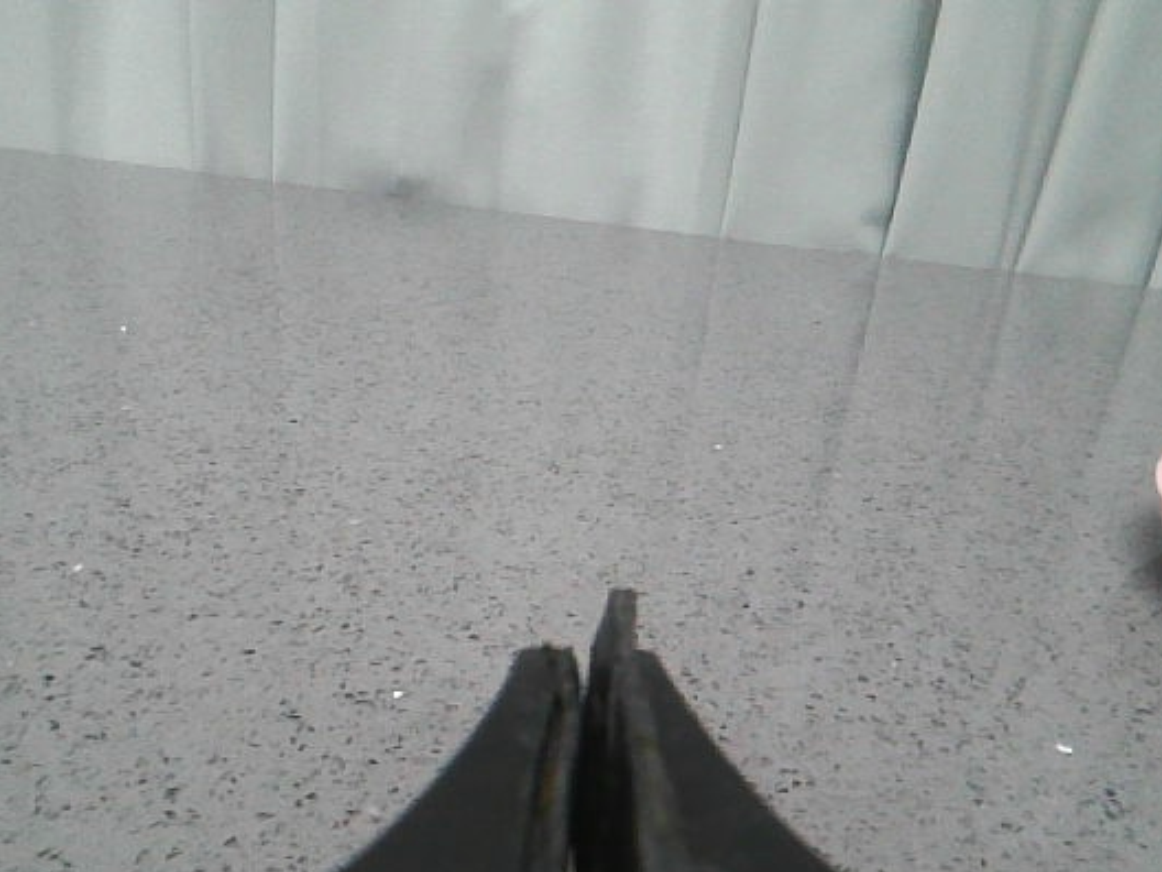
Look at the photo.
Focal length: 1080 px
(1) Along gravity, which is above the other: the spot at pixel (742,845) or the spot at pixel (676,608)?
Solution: spot at pixel (742,845)
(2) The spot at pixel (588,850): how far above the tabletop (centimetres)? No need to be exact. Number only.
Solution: 8
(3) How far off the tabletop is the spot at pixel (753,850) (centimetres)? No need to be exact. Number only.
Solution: 10
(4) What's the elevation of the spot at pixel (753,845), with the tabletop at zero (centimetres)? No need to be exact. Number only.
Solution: 10
